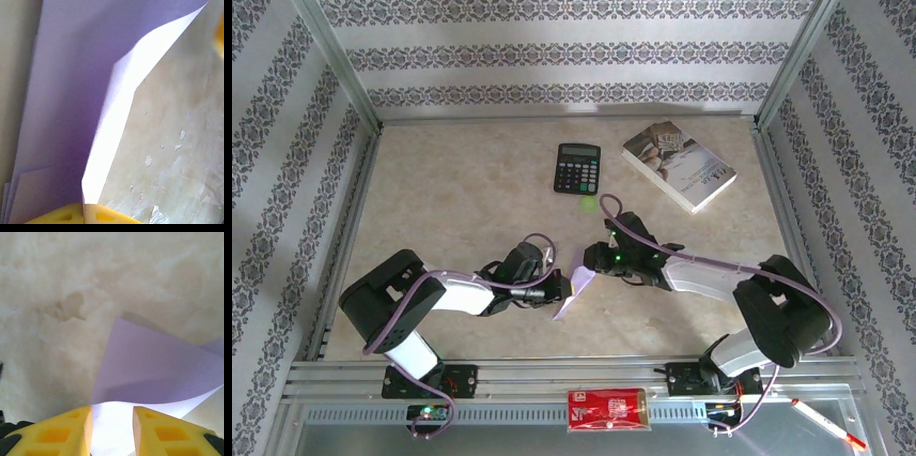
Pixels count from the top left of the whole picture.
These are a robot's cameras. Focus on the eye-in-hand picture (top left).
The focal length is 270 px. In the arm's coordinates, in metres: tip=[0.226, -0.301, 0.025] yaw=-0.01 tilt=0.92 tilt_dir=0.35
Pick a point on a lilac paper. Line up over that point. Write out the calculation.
Lilac paper: pixel (79, 49)
Going straight down, the gripper lands at: (60, 207)
Error right in the image ~ 0.006 m
Error up in the image ~ 0.058 m
Image right, in the arm's axes = (cos(yaw), sin(yaw)) = (cos(-0.01), sin(-0.01)) = (1.000, -0.010)
Image up, in the arm's axes = (-sin(yaw), cos(yaw)) = (0.010, 1.000)
Move = error right * image right + error up * image up = 0.006 * (1.000, -0.010) + 0.058 * (0.010, 1.000) = (0.007, 0.058) m
New position = tip + move = (0.226, -0.301) + (0.007, 0.058) = (0.233, -0.243) m
Length of the move = sqrt(0.007**2 + 0.058**2) = 0.058 m
Lined up before moving (within 0.02 m)? 0.058 >= 0.02, so no
